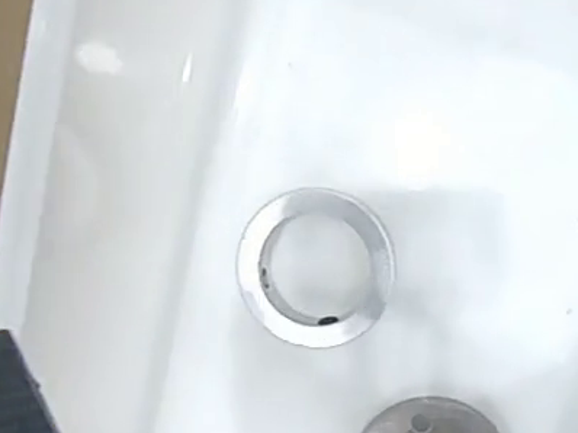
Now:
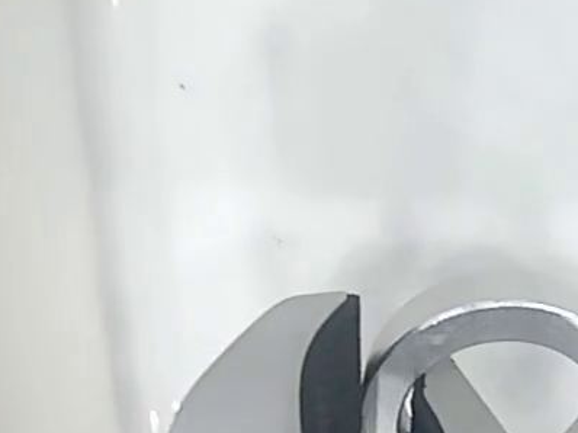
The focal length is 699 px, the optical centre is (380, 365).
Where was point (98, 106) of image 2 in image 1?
[230, 66]
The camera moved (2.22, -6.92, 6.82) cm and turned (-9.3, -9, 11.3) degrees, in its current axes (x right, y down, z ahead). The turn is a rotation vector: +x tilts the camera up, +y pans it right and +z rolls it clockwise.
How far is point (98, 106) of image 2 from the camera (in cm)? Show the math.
In image 1: (230, 66)
Lens distortion: small
Without the rotation = (230, 66) rotated by (9.3, 9, -11.3) degrees = (264, -40)
Shift in x = 264 − 98 = 166 px
Pixels from centre = 264 − 380 = -116 px
Depth = (focal length × move right − pixels from centre × move ahead) / shift = (699 × 2.22 − (-116) × 6.82) / 166 = (1551.78 − (-791.12)) / 166 = 2342.9 / 166 = 14.1 cm
